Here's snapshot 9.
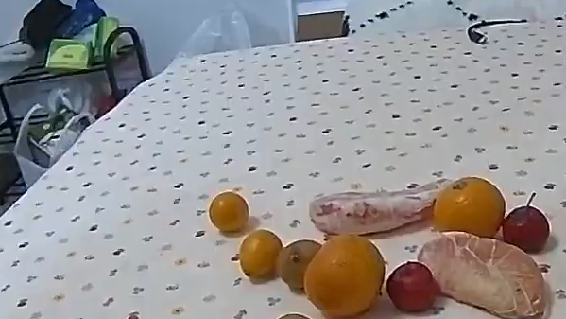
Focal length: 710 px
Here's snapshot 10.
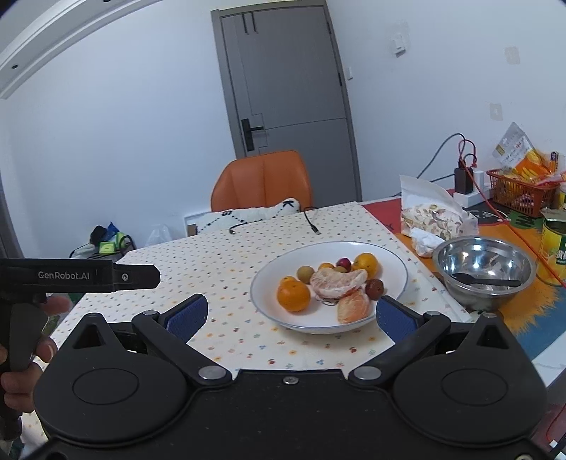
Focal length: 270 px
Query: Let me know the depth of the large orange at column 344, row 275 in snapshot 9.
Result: 33.9 centimetres
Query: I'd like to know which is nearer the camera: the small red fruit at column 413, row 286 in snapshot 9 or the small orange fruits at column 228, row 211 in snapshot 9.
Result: the small red fruit
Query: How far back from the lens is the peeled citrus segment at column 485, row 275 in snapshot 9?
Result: 34.8 centimetres
